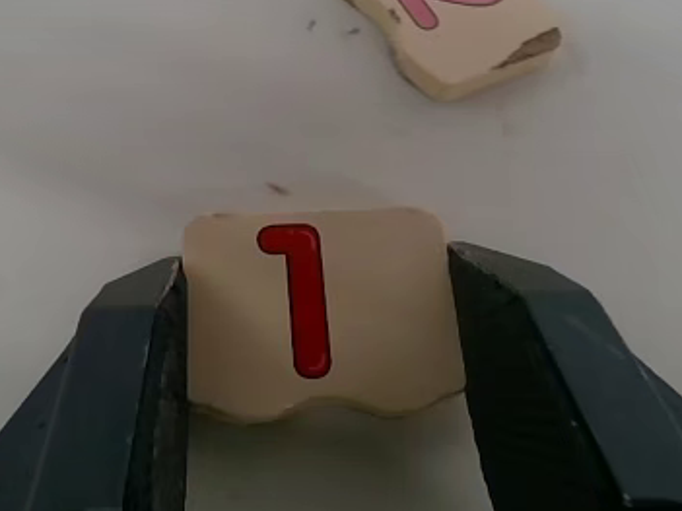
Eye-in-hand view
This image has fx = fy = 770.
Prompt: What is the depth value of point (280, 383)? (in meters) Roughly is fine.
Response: 0.09 m

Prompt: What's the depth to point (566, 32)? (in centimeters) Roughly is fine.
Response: 13 cm

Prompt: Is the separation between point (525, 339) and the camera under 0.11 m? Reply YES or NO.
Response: YES

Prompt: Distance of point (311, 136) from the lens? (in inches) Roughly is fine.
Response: 5 in

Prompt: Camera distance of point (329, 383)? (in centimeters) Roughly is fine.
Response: 9 cm

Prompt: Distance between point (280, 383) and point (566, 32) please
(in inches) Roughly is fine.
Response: 3 in

